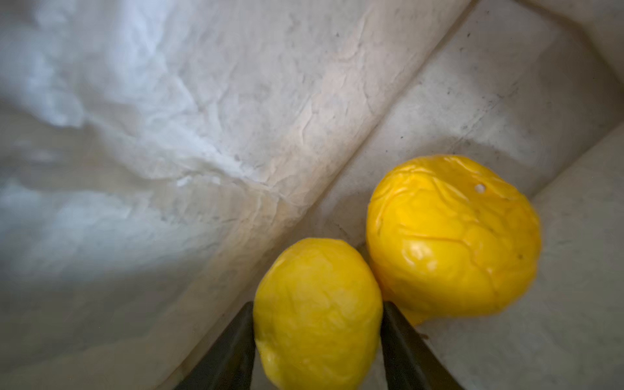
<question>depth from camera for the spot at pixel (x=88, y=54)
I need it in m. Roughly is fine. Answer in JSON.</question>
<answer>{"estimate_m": 0.04}</answer>
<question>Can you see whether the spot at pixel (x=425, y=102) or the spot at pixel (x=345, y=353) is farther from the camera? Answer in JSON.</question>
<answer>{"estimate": "spot at pixel (x=425, y=102)"}</answer>
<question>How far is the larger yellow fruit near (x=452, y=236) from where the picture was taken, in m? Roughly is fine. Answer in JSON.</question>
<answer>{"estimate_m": 0.07}</answer>
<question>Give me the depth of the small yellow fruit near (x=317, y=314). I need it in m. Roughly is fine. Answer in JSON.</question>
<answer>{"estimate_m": 0.07}</answer>
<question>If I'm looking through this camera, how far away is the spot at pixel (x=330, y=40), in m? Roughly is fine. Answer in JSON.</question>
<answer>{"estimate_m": 0.07}</answer>
